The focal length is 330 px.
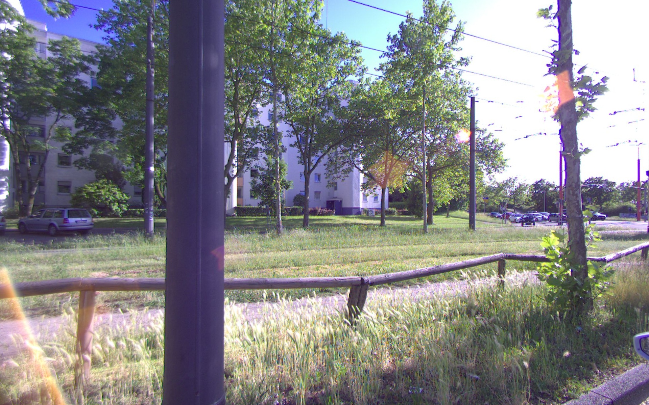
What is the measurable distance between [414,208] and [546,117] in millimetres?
46453

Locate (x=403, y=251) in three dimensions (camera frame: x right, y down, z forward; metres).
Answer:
(2.34, 1.38, 10.17)

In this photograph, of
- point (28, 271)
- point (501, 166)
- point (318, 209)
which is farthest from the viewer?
point (318, 209)

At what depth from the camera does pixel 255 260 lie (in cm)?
831

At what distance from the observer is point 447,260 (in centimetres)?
847

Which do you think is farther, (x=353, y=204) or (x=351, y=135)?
(x=353, y=204)

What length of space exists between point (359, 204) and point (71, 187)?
121ft

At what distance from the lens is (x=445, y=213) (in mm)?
55229

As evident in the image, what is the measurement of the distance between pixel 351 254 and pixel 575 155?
19.6 ft

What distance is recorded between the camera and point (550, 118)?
4530 mm

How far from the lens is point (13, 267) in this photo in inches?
291

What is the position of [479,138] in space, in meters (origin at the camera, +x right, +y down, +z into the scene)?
(14.96, -6.21, 32.57)

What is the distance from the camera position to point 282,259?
850 centimetres

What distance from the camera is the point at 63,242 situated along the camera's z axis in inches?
442

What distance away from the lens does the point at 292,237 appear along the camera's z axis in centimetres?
1264

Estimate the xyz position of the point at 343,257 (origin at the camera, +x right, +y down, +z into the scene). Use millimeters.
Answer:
(440, 1367, 9065)

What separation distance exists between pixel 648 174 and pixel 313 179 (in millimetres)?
38339

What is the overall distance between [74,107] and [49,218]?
12238mm

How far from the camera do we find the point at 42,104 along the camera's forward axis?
2869cm

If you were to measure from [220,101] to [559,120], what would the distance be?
441cm

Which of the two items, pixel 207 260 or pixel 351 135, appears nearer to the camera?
pixel 207 260

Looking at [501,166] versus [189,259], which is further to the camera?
[501,166]

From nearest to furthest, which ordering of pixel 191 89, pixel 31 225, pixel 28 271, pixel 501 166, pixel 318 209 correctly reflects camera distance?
pixel 191 89, pixel 28 271, pixel 31 225, pixel 501 166, pixel 318 209
